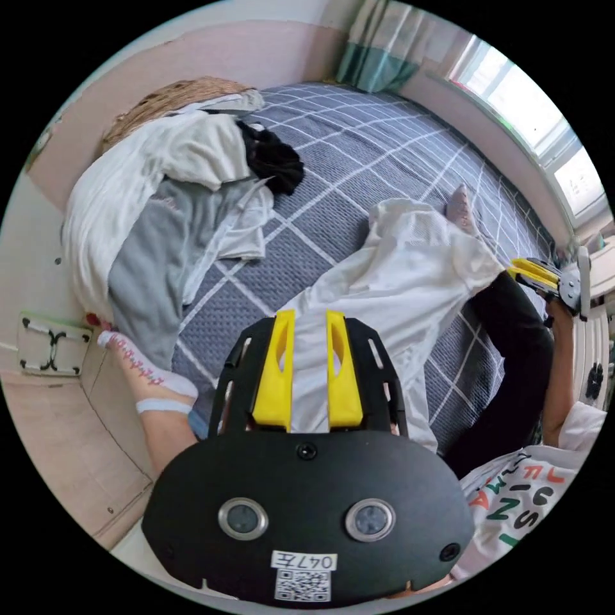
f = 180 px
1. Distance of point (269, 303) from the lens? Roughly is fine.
13 in
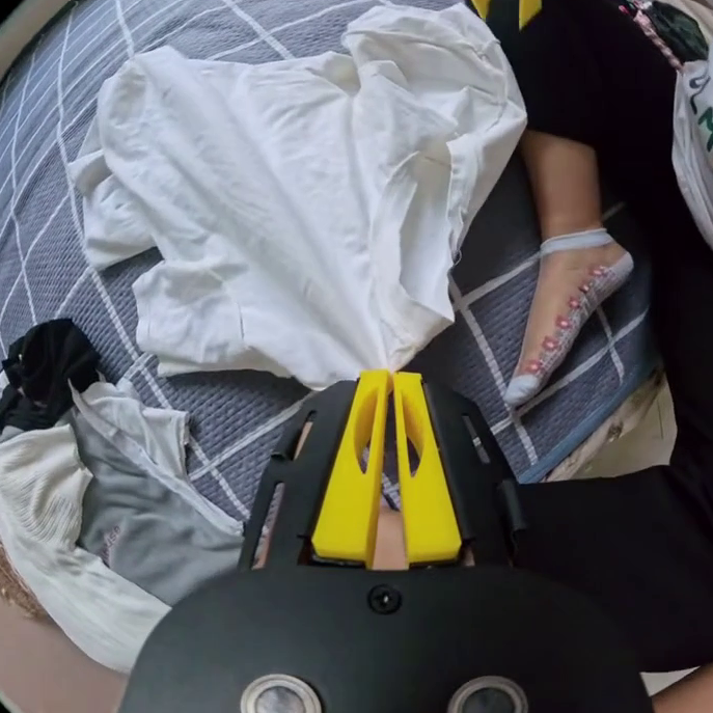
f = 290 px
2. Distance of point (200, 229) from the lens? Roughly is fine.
12 in
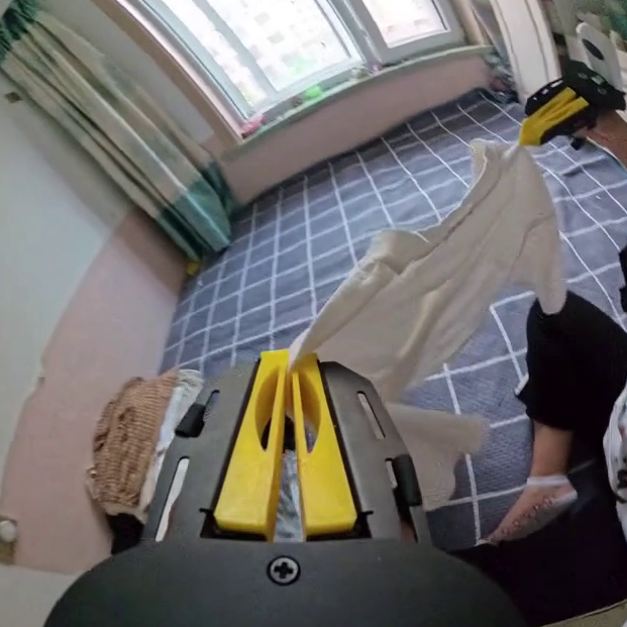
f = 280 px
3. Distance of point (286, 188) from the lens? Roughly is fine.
72 in
